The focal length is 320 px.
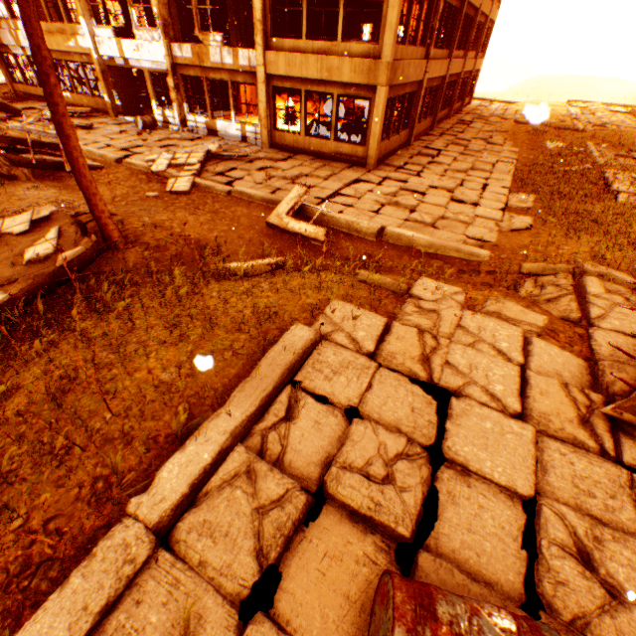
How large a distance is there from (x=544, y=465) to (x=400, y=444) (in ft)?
4.51

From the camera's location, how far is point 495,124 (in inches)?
870

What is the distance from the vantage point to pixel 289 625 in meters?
2.08

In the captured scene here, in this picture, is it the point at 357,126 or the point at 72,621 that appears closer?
the point at 72,621

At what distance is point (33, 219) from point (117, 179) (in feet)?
16.4

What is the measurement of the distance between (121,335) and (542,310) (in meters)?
6.20

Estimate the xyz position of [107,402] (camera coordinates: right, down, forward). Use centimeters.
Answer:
(-211, 85, 320)

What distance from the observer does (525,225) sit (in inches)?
352

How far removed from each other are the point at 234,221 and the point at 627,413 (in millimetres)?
8433

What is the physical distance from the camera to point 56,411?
333 centimetres

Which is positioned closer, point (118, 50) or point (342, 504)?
point (342, 504)

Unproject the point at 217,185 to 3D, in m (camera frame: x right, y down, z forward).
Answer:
(-3.22, -4.24, 10.16)

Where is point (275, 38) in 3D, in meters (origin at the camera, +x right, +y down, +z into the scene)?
(-1.56, -10.32, 11.73)

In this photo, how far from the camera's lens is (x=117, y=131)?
1500 cm

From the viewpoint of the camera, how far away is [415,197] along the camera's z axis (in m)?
10.5

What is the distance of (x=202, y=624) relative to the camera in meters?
2.05

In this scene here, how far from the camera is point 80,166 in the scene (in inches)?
222

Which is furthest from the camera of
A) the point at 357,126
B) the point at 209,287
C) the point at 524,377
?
the point at 357,126

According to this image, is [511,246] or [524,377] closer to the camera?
[524,377]

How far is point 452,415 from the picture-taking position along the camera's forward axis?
3.32 meters

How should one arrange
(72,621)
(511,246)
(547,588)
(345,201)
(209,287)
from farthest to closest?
(345,201) > (511,246) > (209,287) > (547,588) > (72,621)

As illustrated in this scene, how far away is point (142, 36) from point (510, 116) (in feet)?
85.5

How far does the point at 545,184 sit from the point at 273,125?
35.9 ft
